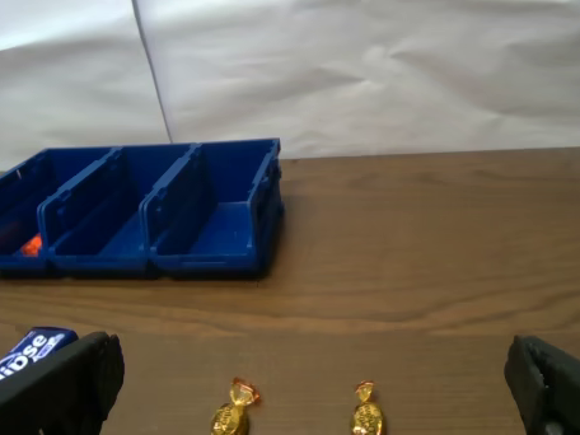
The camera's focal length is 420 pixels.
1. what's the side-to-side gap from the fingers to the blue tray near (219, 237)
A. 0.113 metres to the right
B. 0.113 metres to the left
B
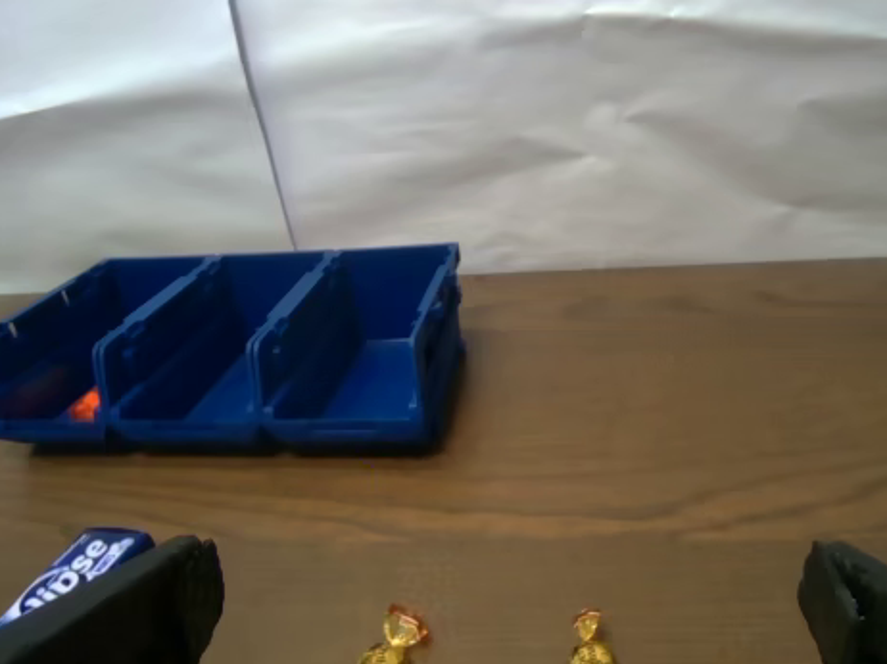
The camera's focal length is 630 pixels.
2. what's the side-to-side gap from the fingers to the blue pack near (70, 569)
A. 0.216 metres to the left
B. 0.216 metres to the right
A
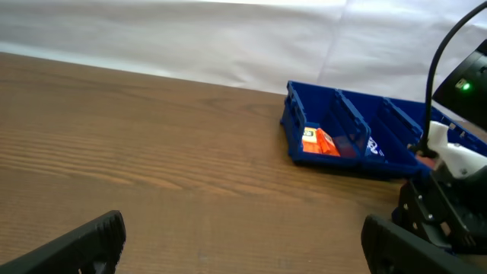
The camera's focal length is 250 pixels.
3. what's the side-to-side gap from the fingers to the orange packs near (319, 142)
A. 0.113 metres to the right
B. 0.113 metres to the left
A
